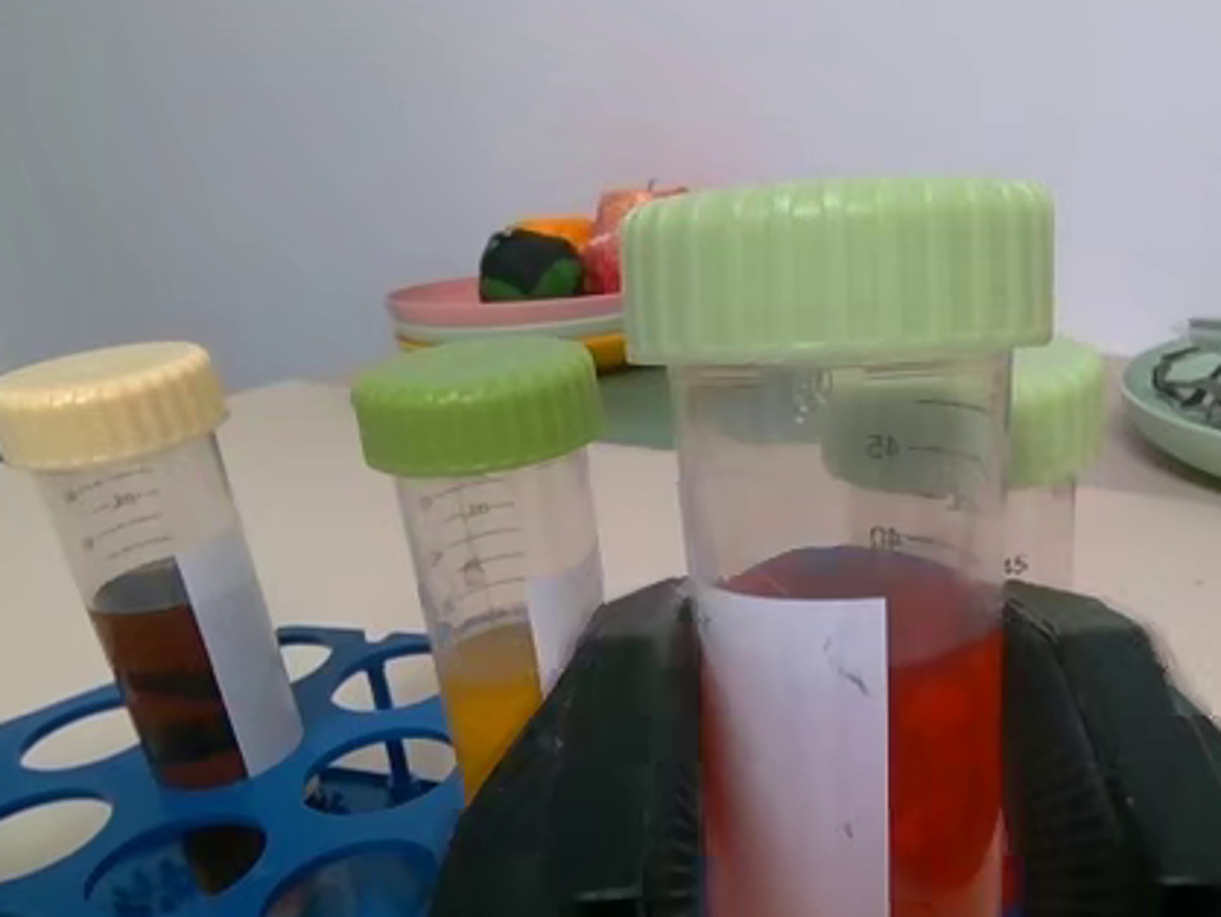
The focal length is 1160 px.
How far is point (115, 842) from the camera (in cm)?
19.0
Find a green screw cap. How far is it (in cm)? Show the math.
Pixel: (474, 404)
Endpoints: (360, 426), (593, 387)
Span in the image = √((593 − 360)² + (426 − 387)²) = 236 px
Actual span ≈ 3.2 cm
Depth = focal length × actual span ÷ span in the image = 1160 × 3.2 ÷ 236 = 15.7 cm
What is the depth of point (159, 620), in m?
0.191
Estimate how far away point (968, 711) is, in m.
0.091
